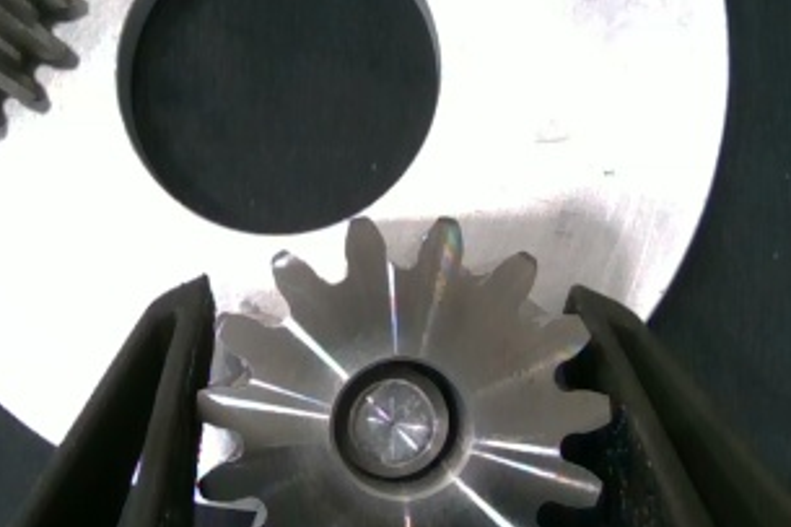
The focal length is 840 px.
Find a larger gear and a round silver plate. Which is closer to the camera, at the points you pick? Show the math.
Larger gear: at (395, 403), depth ~ 10.1 cm
Round silver plate: at (42, 234), depth ~ 13.8 cm
Comparison: 10.1 < 13.8
Answer: larger gear
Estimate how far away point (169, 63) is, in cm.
14.3
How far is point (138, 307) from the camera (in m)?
0.137
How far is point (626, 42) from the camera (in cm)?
13.2
